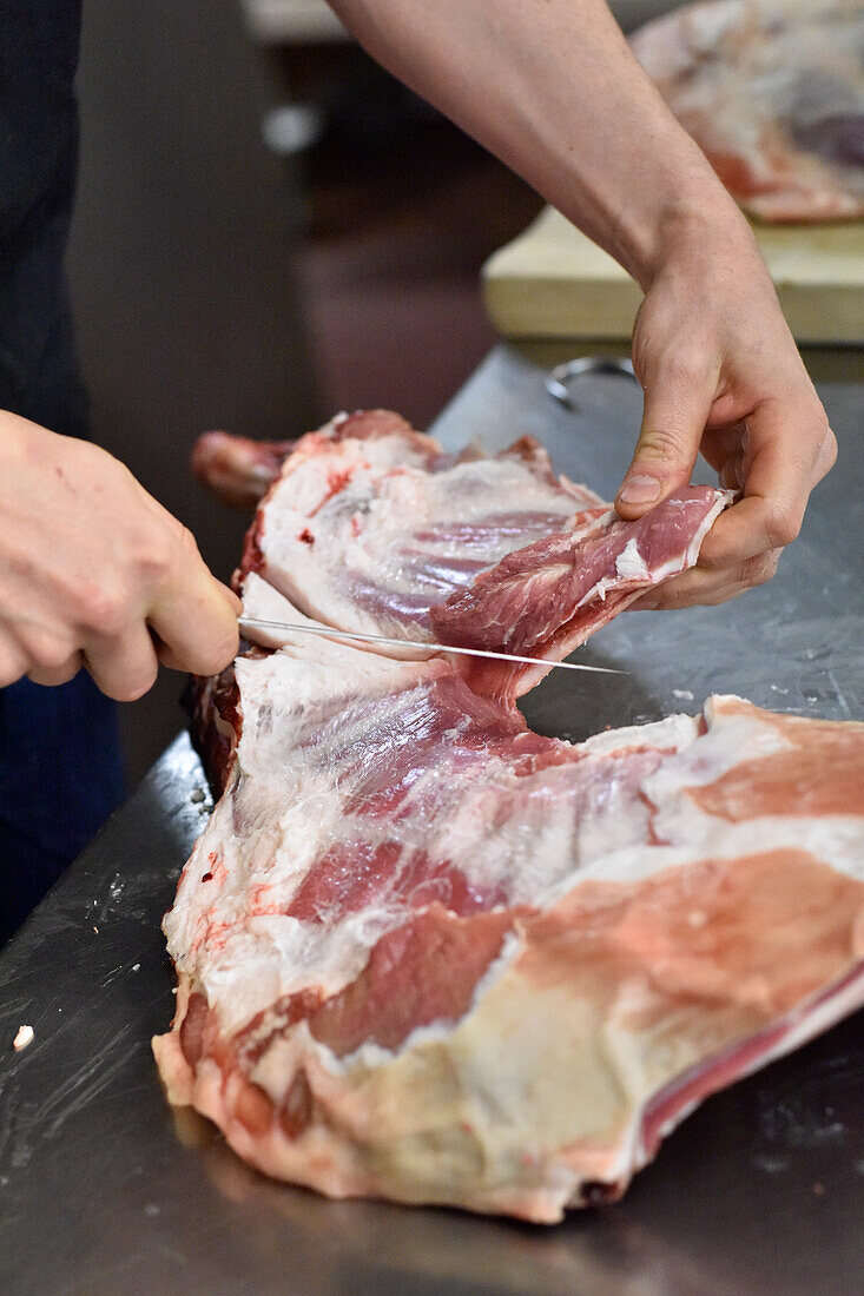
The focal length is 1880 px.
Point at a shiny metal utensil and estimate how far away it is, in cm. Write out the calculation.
Pixel: (422, 647)
Edge pixels: (239, 620), (624, 674)
Apparent size = √((624 - 239)² + (674 - 620)²) = 389 px
Physical size ≈ 18.0 cm
Distance = focal length · physical size / apparent size = 1880 · 18.0 / 389 = 87.0 cm
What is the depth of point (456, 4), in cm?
97.5
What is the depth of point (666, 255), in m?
0.93
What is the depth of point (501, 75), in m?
0.97
